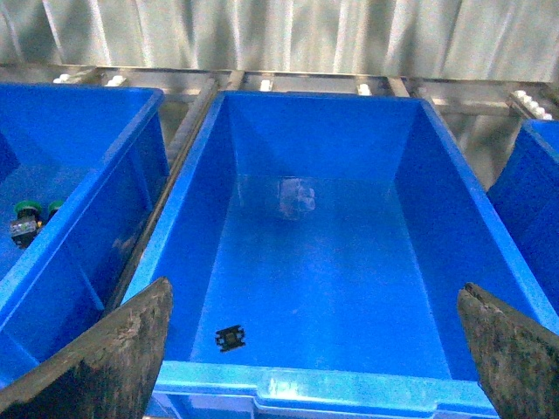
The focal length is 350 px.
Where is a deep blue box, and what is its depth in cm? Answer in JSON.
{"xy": [328, 222], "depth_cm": 60.6}
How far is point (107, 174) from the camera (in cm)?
42.2
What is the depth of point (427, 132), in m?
0.557
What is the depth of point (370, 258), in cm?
54.3
